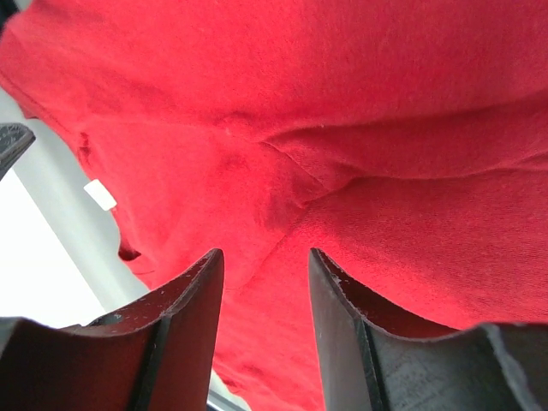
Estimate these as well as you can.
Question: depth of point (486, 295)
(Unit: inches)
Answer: approx. 4.9 in

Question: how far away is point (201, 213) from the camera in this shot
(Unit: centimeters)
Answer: approx. 20.9 cm

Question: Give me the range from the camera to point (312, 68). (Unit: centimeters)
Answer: approx. 11.8 cm

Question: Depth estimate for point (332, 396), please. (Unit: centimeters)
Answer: approx. 9.4 cm

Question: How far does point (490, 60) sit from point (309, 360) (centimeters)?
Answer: approx. 20.1 cm

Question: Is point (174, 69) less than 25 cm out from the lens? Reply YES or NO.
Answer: YES

